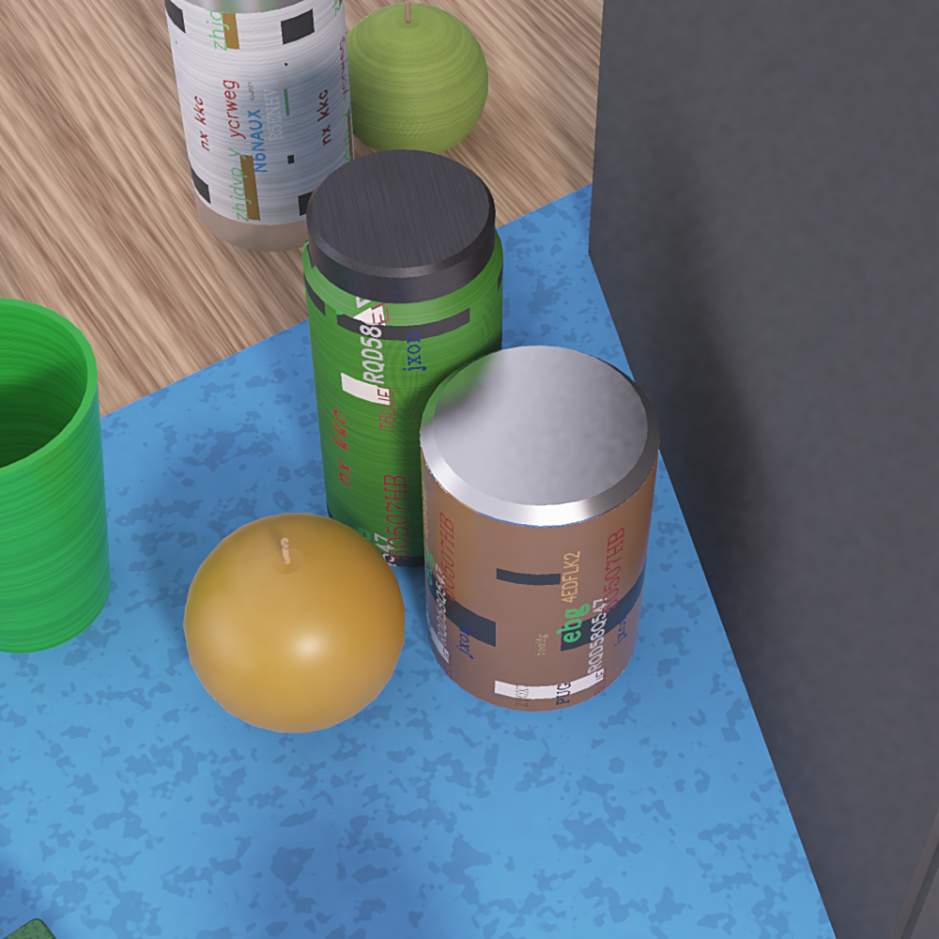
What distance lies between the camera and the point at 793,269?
0.510m

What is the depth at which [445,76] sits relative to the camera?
2.533ft

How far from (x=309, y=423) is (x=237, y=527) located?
0.186ft

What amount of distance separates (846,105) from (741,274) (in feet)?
0.375

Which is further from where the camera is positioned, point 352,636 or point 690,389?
point 690,389

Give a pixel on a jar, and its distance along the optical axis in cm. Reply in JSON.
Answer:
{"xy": [393, 325], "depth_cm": 56.7}

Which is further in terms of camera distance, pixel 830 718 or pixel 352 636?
pixel 352 636

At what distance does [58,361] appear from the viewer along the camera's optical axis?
0.612m

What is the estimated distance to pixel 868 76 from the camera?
17.08 inches

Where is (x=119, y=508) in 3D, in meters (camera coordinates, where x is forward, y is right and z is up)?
(0.686, -0.130, -0.015)

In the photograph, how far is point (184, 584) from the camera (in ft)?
2.176

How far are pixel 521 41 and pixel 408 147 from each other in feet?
0.381

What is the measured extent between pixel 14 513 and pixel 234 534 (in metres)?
0.072

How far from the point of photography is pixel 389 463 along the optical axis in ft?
2.025

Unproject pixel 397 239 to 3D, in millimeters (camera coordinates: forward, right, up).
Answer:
(562, -22, 70)

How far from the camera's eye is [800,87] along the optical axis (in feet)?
1.580

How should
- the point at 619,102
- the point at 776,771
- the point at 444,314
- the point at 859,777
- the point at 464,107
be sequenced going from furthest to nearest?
1. the point at 464,107
2. the point at 619,102
3. the point at 776,771
4. the point at 444,314
5. the point at 859,777

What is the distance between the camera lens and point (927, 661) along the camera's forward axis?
1.498 ft
